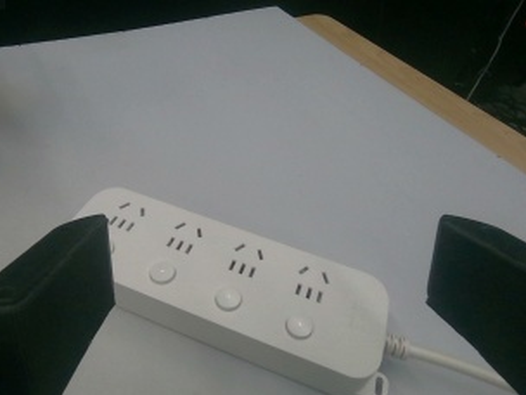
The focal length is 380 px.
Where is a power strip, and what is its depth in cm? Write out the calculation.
Location: (288, 309)
Opposite edges: (218, 346), (256, 236)
Apparent size = √((256 − 218)² + (346 − 236)²) = 116 px
Actual size ≈ 7.2 cm
Depth = focal length × actual size ÷ apparent size = 380 × 7.2 ÷ 116 = 23.6 cm
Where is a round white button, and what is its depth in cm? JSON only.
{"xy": [227, 295], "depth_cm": 21.7}
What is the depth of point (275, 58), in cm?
49.2
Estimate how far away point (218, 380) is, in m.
0.217
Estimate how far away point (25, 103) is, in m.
0.384
